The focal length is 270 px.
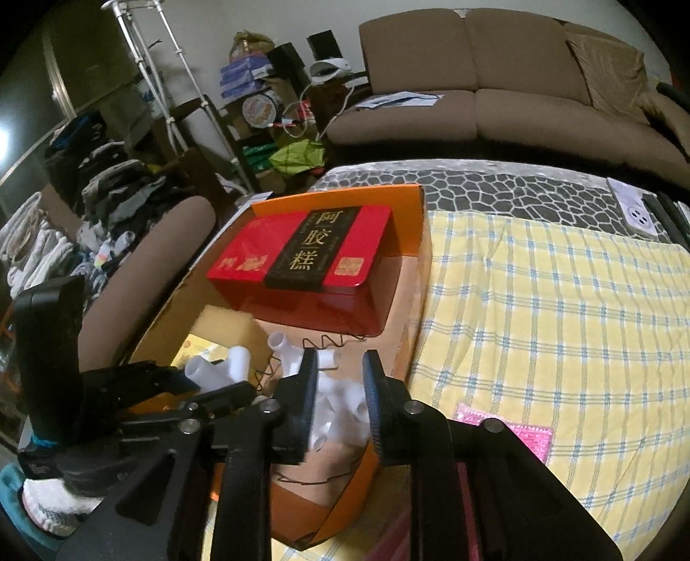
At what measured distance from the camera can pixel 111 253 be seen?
2.045 feet

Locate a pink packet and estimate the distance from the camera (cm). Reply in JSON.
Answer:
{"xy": [522, 431], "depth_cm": 14.6}

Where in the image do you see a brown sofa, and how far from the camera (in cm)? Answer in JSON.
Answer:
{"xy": [496, 86], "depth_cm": 85.5}

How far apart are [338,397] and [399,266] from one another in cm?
16.5

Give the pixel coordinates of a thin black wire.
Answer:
(324,345)

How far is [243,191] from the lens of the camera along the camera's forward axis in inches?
44.57

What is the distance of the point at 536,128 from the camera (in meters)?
0.579

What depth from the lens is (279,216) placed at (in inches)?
12.59

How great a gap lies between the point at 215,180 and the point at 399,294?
82.7 cm

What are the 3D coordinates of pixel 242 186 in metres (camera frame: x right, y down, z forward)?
(-0.474, -0.495, 1.185)

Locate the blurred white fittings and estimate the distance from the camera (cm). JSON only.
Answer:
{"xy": [341, 410], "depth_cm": 19.4}

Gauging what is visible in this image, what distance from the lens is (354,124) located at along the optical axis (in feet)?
2.945

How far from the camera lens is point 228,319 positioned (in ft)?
0.808

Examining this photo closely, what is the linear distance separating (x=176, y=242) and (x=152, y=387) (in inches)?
27.69

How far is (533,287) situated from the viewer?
0.225 meters

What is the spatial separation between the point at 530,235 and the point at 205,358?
0.391 m

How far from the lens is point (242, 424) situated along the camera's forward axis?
2.64 inches

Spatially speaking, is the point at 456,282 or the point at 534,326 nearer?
the point at 534,326

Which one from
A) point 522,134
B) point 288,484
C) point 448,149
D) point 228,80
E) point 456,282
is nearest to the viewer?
point 288,484

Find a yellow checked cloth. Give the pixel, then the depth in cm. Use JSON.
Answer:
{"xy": [561, 323], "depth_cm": 18.9}

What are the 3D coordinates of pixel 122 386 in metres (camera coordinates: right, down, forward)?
(-0.155, 0.071, 0.133)

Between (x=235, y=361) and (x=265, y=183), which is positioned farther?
(x=265, y=183)
